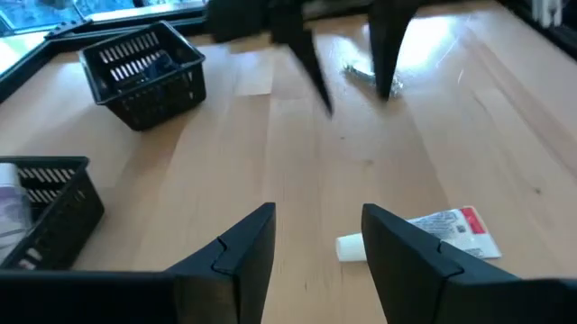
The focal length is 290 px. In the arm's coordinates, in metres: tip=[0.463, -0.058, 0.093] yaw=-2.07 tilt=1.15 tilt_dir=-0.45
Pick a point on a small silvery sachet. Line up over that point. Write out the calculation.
Small silvery sachet: pixel (361, 70)
Where the gripper would land: (325, 306)
Offset right in the picture ≈ 0.063 m
Offset up in the picture ≈ 0.252 m
Picture right, in the arm's axes = (cos(yaw), sin(yaw)) = (cos(-2.07), sin(-2.07)) = (-0.479, -0.878)
Picture up, in the arm's axes = (-sin(yaw), cos(yaw)) = (0.878, -0.479)
Move = offset right × picture right + offset up × picture up = 0.063 × (-0.479, -0.878) + 0.252 × (0.878, -0.479) = (0.191, -0.176) m
Target = tip + move = (0.463, -0.058) + (0.191, -0.176) = (0.654, -0.234) m
Distance to move = √(0.191² + (-0.176)²) = 0.260 m
Already lined up (within 0.02 m)? 0.260 ≥ 0.02, so no
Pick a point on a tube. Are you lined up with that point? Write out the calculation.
Tube: pixel (460, 230)
Where the gripper would land: (325, 306)
Offset right in the picture ≈ 0.092 m
Offset up in the picture ≈ 0.040 m
Picture right, in the arm's axes = (cos(yaw), sin(yaw)) = (cos(-2.07), sin(-2.07)) = (-0.479, -0.878)
Picture up, in the arm's axes = (-sin(yaw), cos(yaw)) = (0.878, -0.479)
Move = offset right × picture right + offset up × picture up = 0.092 × (-0.479, -0.878) + 0.040 × (0.878, -0.479) = (-0.009, -0.100) m
Target = tip + move = (0.463, -0.058) + (-0.009, -0.100) = (0.454, -0.158) m
Distance to move = √((-0.009)² + (-0.100)²) = 0.100 m
Lined up (within 0.02 m)? 0.100 ≥ 0.02, so no
